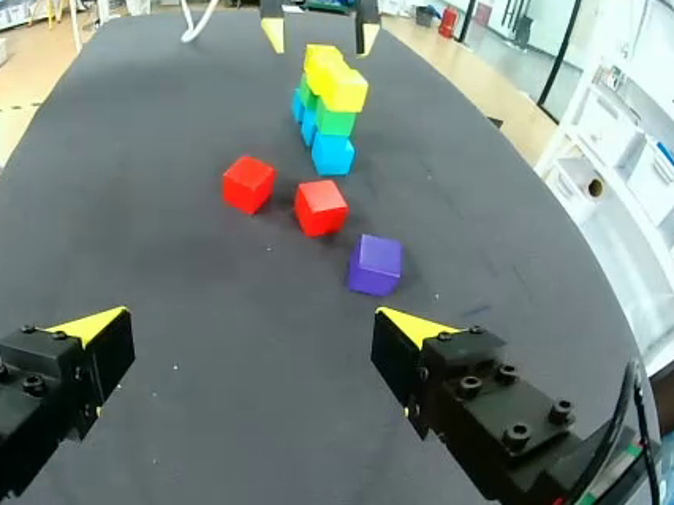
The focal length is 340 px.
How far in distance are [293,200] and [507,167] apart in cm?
29.9

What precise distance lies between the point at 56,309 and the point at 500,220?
1.314 ft

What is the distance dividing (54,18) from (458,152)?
484.2cm

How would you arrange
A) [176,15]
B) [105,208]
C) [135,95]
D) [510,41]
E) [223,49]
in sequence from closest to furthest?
[105,208] < [135,95] < [223,49] < [176,15] < [510,41]

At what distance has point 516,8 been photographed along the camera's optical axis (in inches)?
109.10

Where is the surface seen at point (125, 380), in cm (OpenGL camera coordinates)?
(-11.7, -8.2, -15.9)

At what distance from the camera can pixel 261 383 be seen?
184mm

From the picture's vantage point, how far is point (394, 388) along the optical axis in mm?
102

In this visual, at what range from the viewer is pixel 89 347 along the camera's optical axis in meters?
0.068

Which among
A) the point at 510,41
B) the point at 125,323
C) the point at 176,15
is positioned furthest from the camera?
the point at 510,41

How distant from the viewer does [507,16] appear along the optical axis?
2.951 metres

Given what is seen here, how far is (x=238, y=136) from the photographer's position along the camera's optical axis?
0.313 m

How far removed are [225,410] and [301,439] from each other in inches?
1.81

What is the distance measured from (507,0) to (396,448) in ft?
14.932

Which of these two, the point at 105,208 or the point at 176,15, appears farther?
the point at 176,15

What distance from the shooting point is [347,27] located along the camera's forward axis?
2.088 ft

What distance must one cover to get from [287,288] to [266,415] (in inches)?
3.46

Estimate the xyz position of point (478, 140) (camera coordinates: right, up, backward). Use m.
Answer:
(0.204, 0.145, -0.420)

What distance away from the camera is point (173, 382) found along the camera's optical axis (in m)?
0.169

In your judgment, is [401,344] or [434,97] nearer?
[401,344]

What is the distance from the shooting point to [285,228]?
0.844 feet

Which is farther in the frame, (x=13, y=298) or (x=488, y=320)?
(x=488, y=320)

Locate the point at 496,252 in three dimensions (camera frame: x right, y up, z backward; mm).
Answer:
(153, -6, -296)
